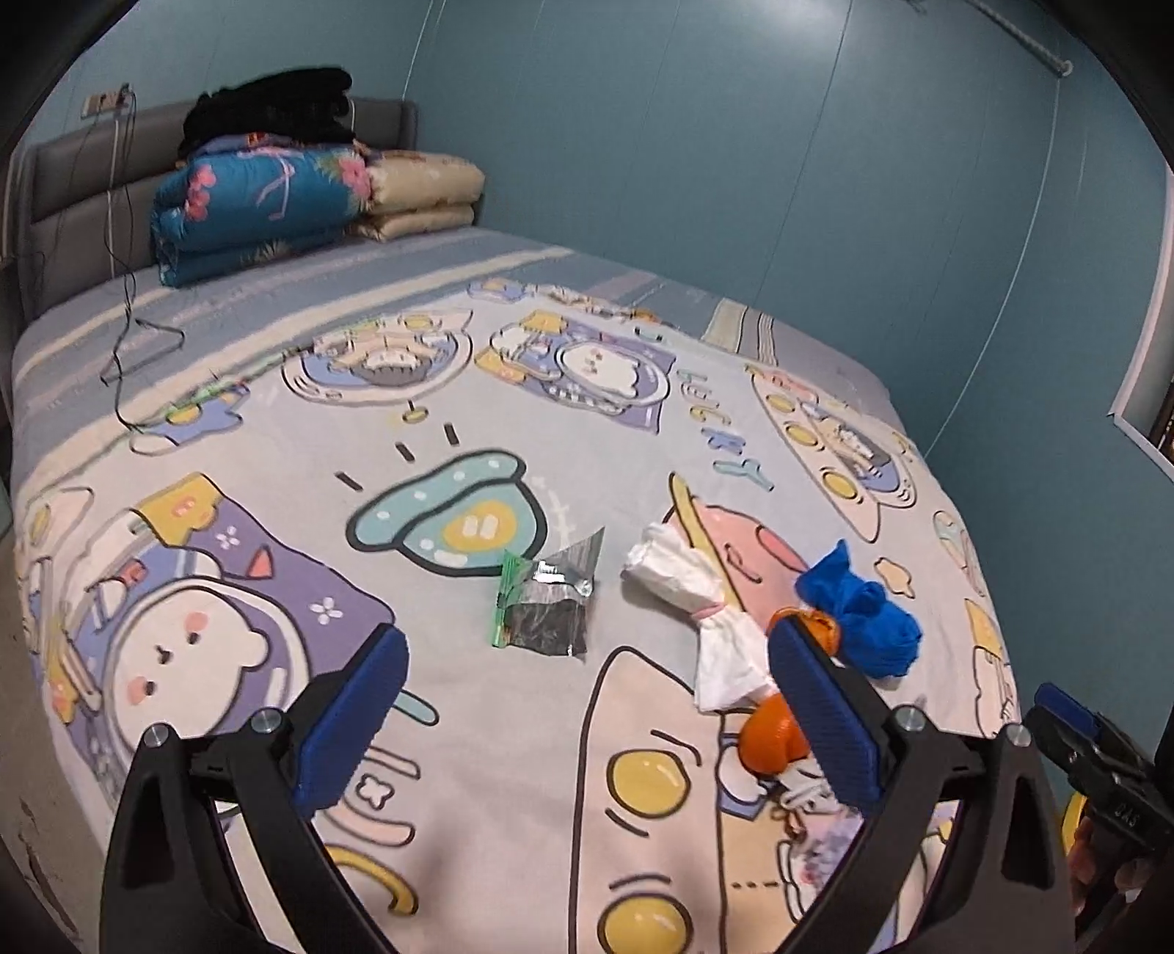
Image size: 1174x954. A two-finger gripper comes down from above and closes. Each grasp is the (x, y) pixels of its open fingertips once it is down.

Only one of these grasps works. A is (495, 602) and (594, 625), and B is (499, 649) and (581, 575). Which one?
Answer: A

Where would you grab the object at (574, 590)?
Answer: [[497, 574], [600, 601]]

